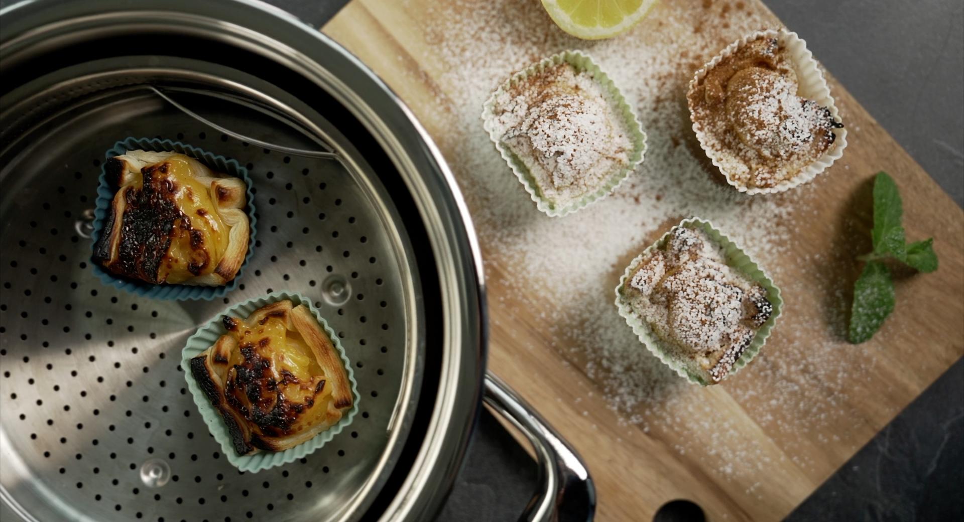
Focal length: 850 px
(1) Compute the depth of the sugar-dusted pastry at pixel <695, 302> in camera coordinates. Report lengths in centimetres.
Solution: 34.3
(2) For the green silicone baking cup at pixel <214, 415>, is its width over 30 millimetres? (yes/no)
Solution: Yes.
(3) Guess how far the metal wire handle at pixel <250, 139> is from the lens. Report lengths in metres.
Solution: 0.291
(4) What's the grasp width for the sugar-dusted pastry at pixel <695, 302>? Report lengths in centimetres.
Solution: 5.4
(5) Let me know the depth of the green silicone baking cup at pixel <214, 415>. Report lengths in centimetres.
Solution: 30.5
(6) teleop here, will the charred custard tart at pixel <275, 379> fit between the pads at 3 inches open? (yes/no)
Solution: Yes.
